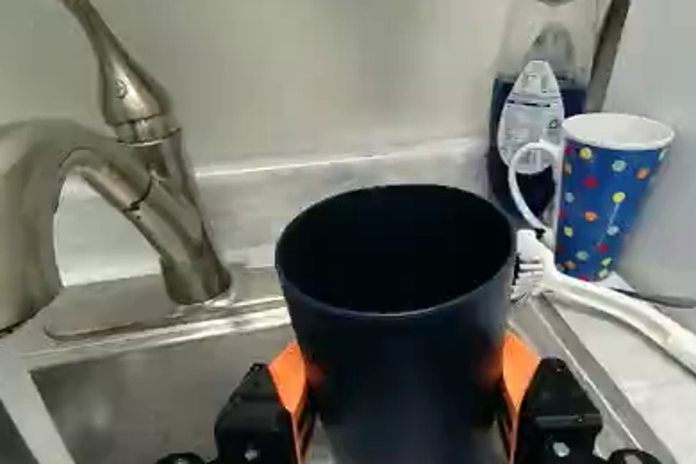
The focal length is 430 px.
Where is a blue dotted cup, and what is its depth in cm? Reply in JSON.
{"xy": [613, 152], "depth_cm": 33.6}
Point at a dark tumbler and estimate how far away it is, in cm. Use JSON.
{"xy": [395, 275], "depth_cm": 17.7}
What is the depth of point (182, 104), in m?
0.396
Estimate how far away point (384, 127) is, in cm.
45.7
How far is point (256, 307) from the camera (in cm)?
38.8
